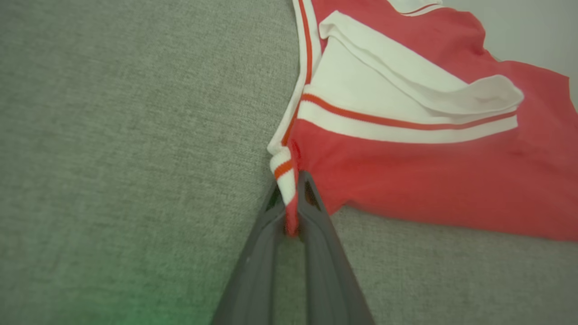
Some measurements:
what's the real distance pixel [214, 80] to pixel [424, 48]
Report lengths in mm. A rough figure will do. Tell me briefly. The Euclidean distance from pixel [214, 80] to pixel [424, 48] measures 179 mm.
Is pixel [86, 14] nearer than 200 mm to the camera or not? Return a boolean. True
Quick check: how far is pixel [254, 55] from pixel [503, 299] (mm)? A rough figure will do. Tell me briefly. The estimated distance from pixel [503, 299] to pixel [254, 55] is 204 mm.
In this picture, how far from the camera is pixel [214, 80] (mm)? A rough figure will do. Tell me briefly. Looking through the camera, pixel [214, 80] is about 107 mm away.
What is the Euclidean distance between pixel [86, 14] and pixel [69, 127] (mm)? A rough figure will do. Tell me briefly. From pixel [86, 14] to pixel [69, 127] it is 63 mm.
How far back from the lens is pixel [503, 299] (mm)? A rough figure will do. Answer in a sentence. The distance from the camera to pixel [503, 299] comes out to 122 mm.
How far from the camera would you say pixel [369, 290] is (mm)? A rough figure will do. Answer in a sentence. In this image, the depth of pixel [369, 290] is roughly 98 mm.
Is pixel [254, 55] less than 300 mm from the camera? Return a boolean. True
